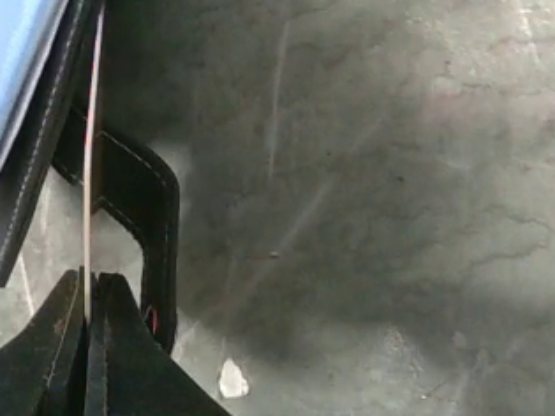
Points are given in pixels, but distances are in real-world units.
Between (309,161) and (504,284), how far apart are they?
0.04 m

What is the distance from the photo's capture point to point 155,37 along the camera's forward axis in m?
0.17

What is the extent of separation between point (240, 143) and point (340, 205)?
1.07 inches

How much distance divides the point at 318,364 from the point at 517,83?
2.64 inches

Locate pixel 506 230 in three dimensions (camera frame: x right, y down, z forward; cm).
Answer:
(3.4, 0.3, 12.7)

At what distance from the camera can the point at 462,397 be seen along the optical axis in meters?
0.14

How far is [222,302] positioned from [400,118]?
6.2 cm

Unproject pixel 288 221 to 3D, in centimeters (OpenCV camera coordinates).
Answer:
(0.1, 0.3, 15.6)

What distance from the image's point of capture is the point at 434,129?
0.433ft

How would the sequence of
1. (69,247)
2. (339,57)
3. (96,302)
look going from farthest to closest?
(69,247)
(339,57)
(96,302)

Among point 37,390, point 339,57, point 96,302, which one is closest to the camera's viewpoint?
point 37,390

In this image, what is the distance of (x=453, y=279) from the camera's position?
135mm

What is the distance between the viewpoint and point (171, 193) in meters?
0.16

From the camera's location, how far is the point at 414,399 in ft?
0.47

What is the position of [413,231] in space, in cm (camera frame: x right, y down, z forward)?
(2.2, 0.4, 13.8)

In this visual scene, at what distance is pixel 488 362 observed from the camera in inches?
5.25

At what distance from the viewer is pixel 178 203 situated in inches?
6.30

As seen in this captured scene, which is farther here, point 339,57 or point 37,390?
point 339,57

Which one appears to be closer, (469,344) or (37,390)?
(37,390)

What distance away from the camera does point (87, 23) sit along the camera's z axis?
13.4 cm

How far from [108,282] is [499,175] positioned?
0.216ft

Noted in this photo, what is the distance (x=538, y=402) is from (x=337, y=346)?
0.124 feet
